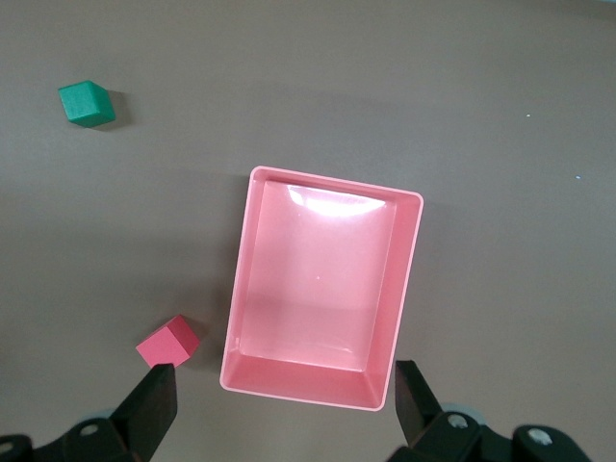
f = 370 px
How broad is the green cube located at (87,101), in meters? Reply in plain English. For the green cube located at (87,101), the width is 0.065 meters.
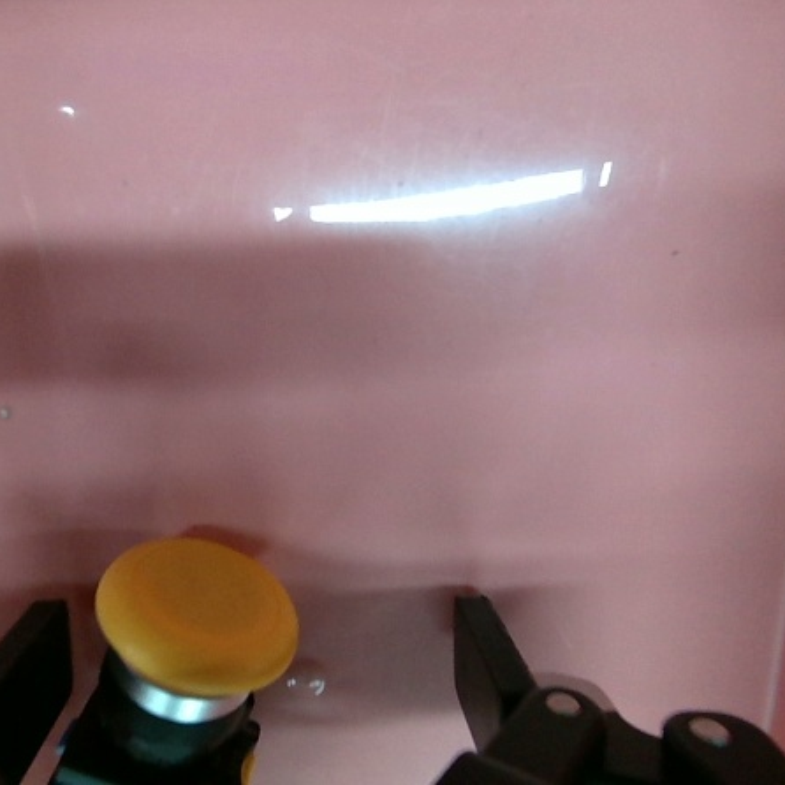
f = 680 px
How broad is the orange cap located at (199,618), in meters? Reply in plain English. For the orange cap located at (199,618), the width is 0.040 meters.
